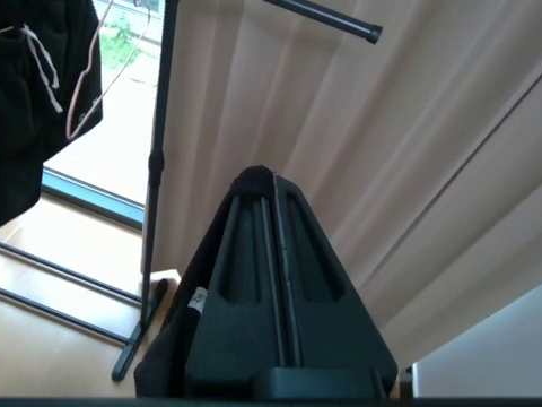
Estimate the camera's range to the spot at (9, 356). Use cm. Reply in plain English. From where the picture was taken, the spot at (9, 356) is about 105.9 cm away.
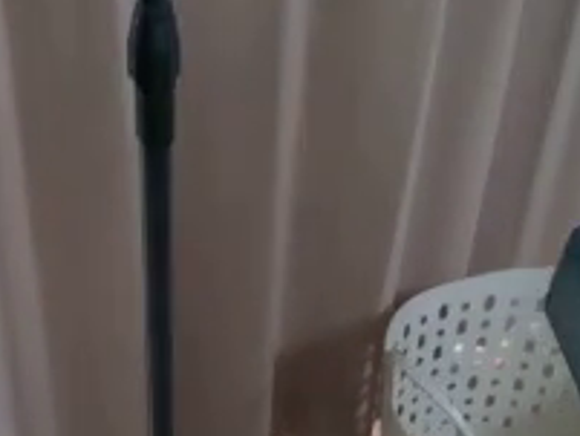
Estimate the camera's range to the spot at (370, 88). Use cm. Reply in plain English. From where the picture was taken, the spot at (370, 88) is about 101.2 cm away.
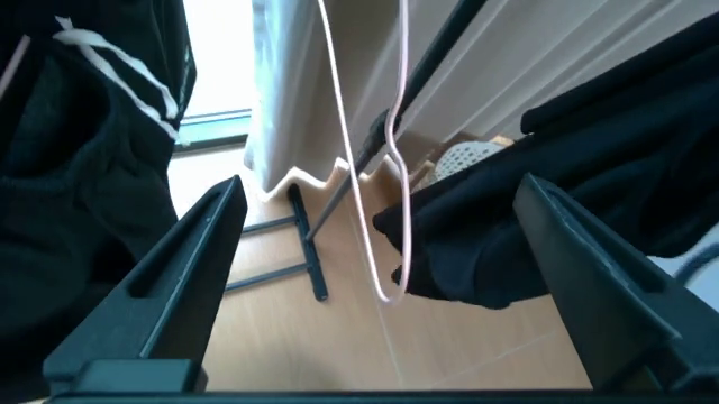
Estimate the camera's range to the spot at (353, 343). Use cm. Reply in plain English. From where the picture was taken, the spot at (353, 343) is about 115.2 cm away.
